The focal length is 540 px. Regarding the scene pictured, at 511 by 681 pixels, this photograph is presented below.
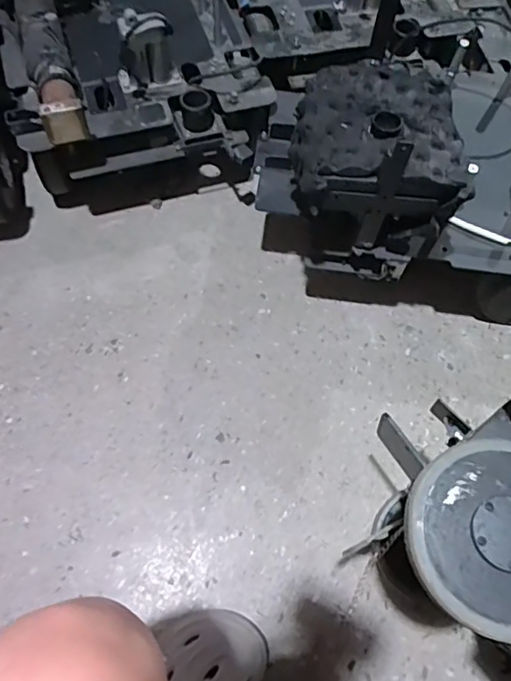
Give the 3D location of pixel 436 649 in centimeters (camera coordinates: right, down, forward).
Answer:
(23.8, 40.5, 72.6)

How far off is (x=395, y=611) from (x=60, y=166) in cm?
84.9

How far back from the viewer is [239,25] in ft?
3.201

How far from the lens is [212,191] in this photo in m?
1.036

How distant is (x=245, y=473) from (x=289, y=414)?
11.3cm

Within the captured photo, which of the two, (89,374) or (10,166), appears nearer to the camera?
(89,374)

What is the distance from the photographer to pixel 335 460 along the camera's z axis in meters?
0.823

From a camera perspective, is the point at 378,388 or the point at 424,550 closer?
the point at 424,550

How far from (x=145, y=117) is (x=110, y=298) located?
0.306 metres

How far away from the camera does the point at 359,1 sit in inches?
37.92

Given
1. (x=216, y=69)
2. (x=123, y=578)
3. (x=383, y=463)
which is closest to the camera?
(x=123, y=578)

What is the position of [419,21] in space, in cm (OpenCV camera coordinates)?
(30.6, -59.6, 96.9)

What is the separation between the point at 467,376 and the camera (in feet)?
2.892

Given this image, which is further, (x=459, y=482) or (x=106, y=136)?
(x=106, y=136)

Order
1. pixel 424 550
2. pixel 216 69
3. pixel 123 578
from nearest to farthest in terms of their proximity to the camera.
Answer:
pixel 424 550
pixel 123 578
pixel 216 69

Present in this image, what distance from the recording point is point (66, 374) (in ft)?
2.858

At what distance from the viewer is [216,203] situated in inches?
40.03

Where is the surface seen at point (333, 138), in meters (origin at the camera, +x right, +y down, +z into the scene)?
(0.098, -0.253, 0.661)

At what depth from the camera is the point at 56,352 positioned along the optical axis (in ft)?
2.889

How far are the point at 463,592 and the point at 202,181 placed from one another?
84.2cm

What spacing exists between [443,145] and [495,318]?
0.383 m

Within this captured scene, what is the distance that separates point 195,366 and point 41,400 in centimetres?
24.1

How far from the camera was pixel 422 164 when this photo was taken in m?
0.639
